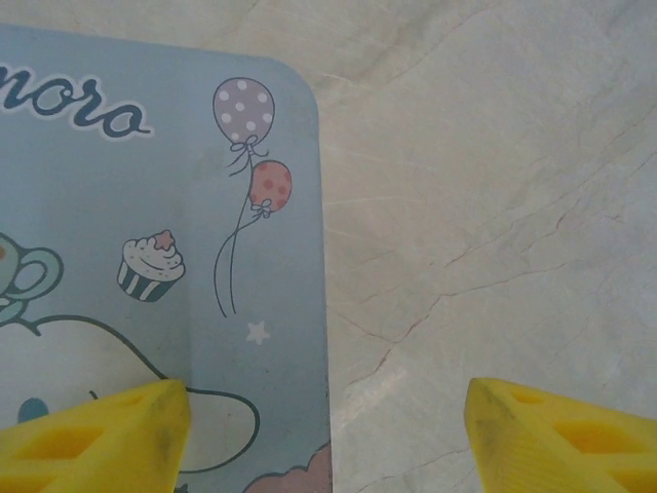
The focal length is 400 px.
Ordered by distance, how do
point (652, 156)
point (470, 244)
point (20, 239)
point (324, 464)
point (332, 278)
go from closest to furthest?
point (20, 239) → point (324, 464) → point (332, 278) → point (470, 244) → point (652, 156)

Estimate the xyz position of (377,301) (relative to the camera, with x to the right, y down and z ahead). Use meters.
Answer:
(0.027, 0.026, 0.196)

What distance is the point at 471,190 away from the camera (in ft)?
0.713

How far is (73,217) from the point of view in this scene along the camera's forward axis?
8.7 cm

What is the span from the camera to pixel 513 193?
0.228 m

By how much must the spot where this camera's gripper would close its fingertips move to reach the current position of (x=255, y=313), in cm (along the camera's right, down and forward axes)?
(-1.8, -1.9, 0.8)

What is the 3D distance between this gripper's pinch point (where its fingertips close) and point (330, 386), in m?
0.099

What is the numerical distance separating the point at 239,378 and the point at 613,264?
259mm

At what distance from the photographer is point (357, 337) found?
192mm

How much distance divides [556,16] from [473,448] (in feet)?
0.868

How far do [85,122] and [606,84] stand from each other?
11.78 inches

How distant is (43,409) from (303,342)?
5.9 centimetres

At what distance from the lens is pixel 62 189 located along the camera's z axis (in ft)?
0.284

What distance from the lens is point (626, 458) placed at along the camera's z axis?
58 millimetres

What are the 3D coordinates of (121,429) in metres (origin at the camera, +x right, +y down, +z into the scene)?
(-0.034, 0.031, 0.067)

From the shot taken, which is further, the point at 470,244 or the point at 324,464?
the point at 470,244

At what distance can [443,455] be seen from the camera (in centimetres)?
20.7

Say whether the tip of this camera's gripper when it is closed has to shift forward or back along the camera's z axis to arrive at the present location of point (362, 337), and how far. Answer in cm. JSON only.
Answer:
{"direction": "forward", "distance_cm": 10.0}

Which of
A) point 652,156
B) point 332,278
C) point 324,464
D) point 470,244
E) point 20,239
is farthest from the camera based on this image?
point 652,156

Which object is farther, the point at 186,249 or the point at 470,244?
the point at 470,244

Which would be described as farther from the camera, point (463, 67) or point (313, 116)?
point (463, 67)

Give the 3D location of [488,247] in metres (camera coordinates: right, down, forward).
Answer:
(0.091, 0.000, 0.220)

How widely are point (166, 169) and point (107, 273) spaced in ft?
0.089

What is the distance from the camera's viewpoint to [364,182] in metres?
0.196

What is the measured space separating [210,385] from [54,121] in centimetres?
6.9

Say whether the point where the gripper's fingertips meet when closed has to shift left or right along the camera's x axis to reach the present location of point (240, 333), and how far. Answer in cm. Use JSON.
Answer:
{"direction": "left", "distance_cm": 2.1}

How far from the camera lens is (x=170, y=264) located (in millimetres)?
94
